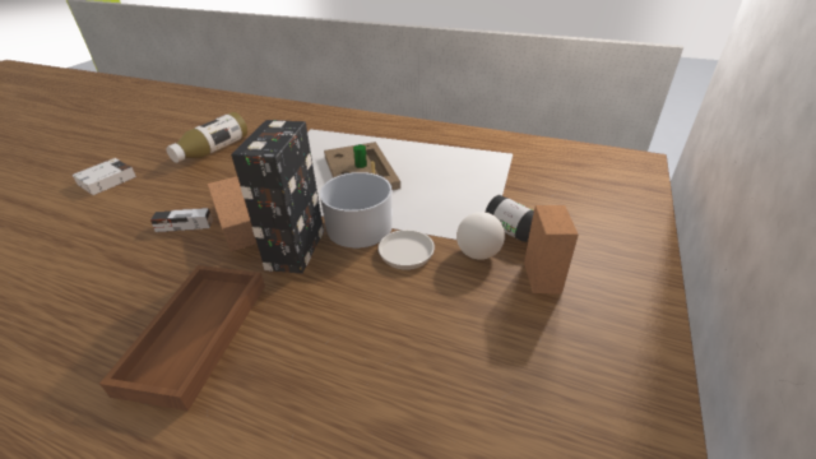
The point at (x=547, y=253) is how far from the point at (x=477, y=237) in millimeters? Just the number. 86
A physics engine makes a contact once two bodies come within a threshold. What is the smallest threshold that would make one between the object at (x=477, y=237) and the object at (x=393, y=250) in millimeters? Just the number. 31
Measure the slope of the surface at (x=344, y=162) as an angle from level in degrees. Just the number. 3
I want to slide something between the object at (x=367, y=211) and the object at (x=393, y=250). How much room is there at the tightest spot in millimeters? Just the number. 5
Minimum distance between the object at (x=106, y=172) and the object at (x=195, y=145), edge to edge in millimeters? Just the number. 60
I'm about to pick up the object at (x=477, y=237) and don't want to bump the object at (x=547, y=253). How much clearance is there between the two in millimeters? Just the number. 29
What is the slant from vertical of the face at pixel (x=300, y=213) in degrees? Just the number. 0
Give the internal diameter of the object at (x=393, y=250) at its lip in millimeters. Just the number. 69
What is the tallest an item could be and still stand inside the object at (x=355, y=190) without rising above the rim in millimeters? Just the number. 59
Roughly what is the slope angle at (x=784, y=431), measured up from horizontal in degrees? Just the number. 90
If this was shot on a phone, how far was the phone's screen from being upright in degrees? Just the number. 37
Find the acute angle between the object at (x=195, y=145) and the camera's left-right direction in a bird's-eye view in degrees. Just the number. 57
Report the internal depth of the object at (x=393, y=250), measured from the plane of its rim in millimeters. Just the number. 8
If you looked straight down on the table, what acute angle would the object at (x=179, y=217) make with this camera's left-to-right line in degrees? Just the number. 6
